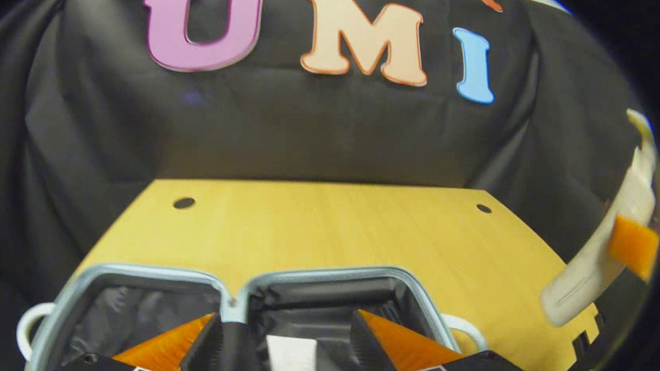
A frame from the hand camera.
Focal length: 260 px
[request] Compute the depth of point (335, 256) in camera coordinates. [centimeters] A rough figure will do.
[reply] It's about 44 centimeters away.
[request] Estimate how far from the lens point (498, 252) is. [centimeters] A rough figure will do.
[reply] Estimated at 53 centimeters.
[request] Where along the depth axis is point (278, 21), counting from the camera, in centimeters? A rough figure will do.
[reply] About 48 centimeters.
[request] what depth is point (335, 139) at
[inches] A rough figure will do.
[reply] 27 inches.
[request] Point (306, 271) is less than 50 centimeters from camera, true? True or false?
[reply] True
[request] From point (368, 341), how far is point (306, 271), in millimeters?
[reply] They're about 210 millimeters apart.
